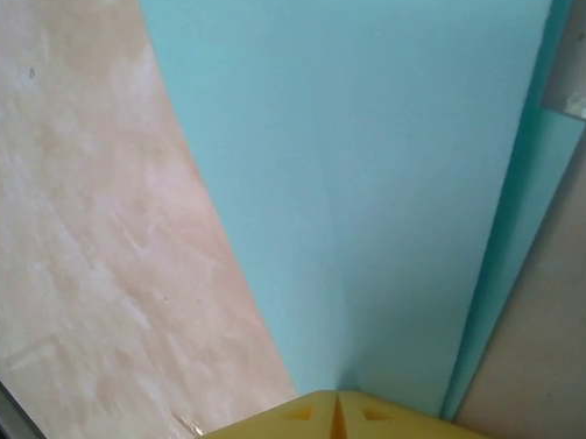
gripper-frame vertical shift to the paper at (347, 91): up by 6.1 centimeters
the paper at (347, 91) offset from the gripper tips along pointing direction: 1.0 centimeters
